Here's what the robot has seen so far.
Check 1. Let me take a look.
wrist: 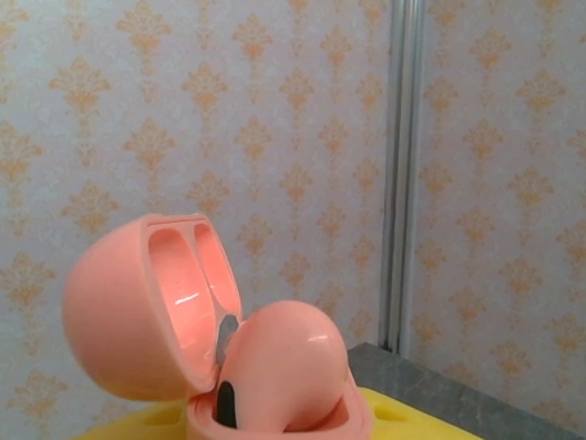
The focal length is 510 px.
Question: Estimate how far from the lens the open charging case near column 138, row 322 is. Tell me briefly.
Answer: Maybe 53 millimetres.

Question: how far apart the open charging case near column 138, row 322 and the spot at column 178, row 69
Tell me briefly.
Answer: Looks like 544 millimetres.

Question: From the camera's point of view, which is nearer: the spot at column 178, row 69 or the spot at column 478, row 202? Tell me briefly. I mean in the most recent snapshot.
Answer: The spot at column 178, row 69, I think.

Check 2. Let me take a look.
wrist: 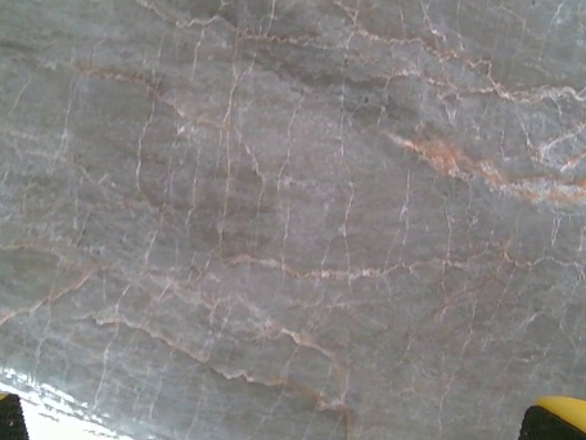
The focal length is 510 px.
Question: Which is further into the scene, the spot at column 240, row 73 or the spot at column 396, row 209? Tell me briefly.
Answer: Probably the spot at column 396, row 209.

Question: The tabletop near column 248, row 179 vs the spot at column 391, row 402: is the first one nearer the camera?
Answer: yes

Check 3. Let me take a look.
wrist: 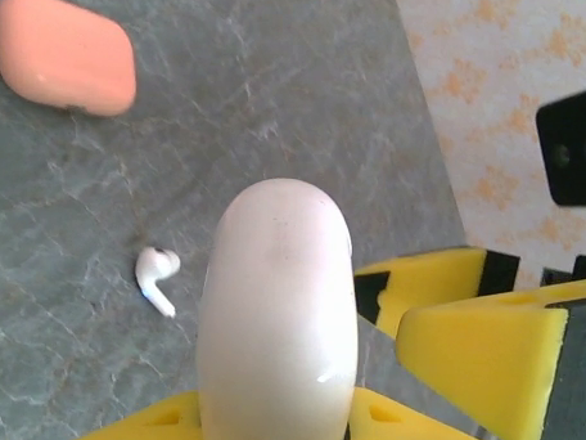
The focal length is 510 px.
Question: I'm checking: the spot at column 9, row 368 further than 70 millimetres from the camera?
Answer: yes

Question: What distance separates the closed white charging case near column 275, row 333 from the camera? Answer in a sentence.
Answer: It's about 61 millimetres away.

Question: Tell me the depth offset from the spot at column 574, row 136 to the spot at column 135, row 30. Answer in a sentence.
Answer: Depth difference is 72 millimetres.

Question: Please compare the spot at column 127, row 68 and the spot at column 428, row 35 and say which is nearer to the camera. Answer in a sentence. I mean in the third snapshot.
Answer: The spot at column 127, row 68 is nearer.

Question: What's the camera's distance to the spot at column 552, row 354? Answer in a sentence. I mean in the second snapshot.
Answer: The depth is 227 millimetres.

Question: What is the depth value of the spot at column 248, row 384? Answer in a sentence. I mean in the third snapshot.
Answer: Its depth is about 62 millimetres.

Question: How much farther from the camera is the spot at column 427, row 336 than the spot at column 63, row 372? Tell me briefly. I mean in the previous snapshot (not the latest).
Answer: About 43 millimetres.

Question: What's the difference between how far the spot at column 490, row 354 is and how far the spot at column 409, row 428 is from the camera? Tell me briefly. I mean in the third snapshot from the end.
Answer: Just about 691 millimetres.

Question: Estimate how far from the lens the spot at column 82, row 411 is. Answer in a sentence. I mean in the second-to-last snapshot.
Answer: The camera is 164 millimetres from the spot at column 82, row 411.

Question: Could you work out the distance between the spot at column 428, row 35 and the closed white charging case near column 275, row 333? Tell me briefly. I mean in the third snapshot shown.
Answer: Close to 685 millimetres.

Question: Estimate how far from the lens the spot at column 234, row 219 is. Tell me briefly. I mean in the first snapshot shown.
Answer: Close to 638 millimetres.

